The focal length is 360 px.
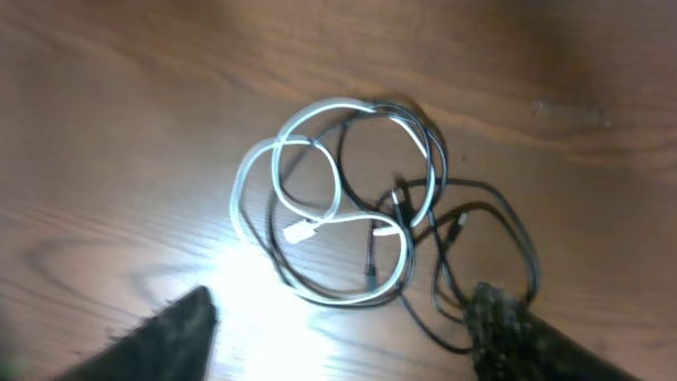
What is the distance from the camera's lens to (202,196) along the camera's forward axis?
1.201 feet

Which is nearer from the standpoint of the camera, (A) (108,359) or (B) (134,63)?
(A) (108,359)

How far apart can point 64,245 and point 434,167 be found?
39.5 centimetres

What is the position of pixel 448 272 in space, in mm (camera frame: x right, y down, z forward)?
(116, 86, 376)

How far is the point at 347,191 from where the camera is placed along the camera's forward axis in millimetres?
365

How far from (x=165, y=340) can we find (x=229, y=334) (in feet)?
1.157

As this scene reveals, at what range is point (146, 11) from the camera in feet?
1.127

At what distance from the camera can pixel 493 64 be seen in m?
0.350

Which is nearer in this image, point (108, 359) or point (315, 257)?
point (108, 359)

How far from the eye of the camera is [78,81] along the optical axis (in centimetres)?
35.1

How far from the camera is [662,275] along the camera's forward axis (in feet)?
1.238

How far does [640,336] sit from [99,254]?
1.917ft

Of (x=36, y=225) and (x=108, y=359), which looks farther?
(x=36, y=225)

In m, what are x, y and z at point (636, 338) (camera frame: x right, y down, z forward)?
(0.321, 0.160, 0.386)

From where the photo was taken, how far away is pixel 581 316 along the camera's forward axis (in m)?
0.383

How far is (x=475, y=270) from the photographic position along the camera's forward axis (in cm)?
37.6

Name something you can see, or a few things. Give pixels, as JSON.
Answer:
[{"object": "white cord", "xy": [303, 230]}]

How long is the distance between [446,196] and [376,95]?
0.407 feet
